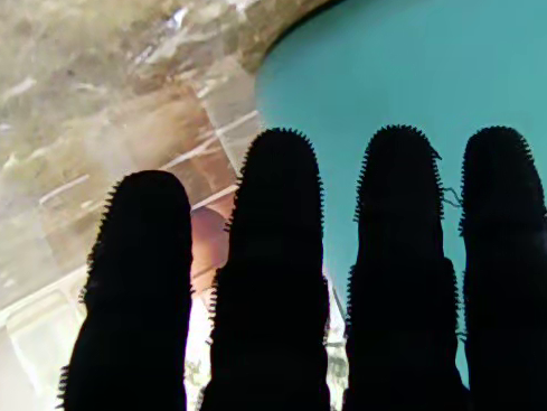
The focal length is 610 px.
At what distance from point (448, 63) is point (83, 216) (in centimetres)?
24.6

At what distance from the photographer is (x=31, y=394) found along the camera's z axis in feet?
2.12

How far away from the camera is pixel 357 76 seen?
216 millimetres

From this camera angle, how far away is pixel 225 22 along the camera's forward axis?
203 millimetres

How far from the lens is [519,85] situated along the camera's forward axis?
20.3 centimetres

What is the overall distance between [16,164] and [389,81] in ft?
0.46

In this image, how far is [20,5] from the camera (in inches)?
5.82

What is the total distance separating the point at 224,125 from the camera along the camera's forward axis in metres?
0.33

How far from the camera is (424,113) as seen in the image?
20.9 cm

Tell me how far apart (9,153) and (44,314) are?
43.9cm

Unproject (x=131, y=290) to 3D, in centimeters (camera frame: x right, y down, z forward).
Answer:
(-2.4, 1.5, 11.8)

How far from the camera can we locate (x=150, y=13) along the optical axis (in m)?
0.18

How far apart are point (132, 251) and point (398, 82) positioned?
0.408 feet

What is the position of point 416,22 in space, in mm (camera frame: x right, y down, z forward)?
(51, -66, 211)

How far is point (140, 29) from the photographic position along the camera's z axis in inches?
7.20

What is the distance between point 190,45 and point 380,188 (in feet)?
0.41

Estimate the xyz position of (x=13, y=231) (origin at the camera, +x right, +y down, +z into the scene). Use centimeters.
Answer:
(-12.5, 1.1, 34.0)

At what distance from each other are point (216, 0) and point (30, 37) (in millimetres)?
51
